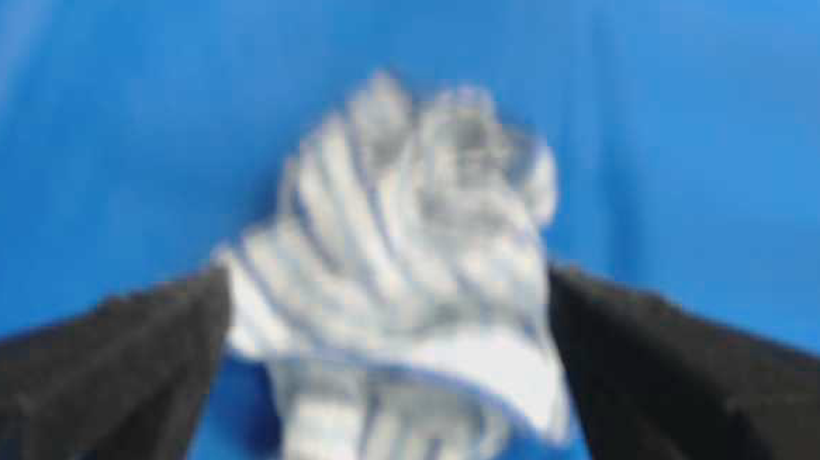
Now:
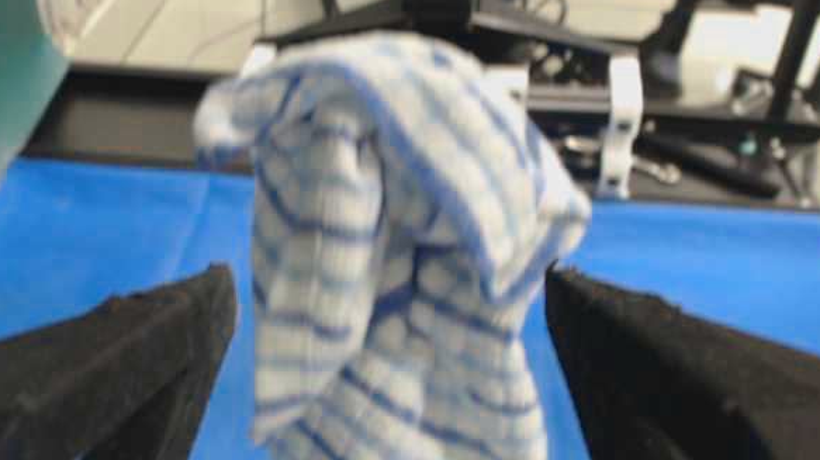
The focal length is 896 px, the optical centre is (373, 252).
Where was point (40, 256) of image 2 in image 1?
out of view
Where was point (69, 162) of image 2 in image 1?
out of view
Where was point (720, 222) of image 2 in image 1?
out of view
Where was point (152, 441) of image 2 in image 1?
on the gripper
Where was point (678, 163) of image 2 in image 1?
out of view
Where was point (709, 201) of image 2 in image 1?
out of view
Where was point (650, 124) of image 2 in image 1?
out of view
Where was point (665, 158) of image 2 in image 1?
out of view
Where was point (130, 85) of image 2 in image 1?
out of view
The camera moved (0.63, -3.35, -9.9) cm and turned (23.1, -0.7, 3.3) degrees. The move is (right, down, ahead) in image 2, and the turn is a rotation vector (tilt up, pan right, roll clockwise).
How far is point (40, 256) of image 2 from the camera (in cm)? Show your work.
Match in image 1: out of view, so can't triangulate
Estimated depth ≈ 67.9 cm
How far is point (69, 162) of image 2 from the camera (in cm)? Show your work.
Match in image 1: out of view, so can't triangulate
Estimated depth ≈ 79.7 cm
